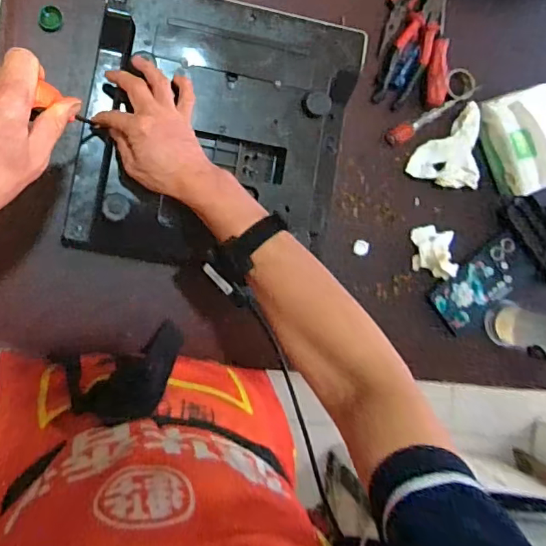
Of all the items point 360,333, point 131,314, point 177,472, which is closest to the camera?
point 177,472

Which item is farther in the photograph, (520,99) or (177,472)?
(520,99)

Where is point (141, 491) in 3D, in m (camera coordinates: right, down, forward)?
(-0.095, 0.144, 0.373)

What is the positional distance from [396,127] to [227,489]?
0.542 metres

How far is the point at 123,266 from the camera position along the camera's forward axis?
0.657 metres

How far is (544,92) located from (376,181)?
0.842ft

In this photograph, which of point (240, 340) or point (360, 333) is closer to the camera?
point (360, 333)

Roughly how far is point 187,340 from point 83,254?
18.0 cm

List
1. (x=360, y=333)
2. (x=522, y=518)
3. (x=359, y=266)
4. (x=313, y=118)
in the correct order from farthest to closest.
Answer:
(x=522, y=518) → (x=359, y=266) → (x=313, y=118) → (x=360, y=333)

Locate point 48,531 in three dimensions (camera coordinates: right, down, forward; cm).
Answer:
(-15.3, 16.7, 35.6)

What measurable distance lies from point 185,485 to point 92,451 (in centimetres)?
9.5

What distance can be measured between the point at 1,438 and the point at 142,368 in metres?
0.174

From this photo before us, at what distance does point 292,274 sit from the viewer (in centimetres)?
46.8

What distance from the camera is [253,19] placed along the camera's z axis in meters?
0.575

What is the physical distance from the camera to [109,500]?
364 millimetres

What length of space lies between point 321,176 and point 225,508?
0.400m

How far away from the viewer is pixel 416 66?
0.734 meters

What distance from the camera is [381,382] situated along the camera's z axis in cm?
44.0

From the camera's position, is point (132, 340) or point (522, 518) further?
point (522, 518)

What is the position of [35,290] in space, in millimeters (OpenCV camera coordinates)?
(-308, 22, 619)

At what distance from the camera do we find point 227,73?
57.2 cm

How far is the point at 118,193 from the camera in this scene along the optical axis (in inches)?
21.96

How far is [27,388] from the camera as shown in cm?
57.3
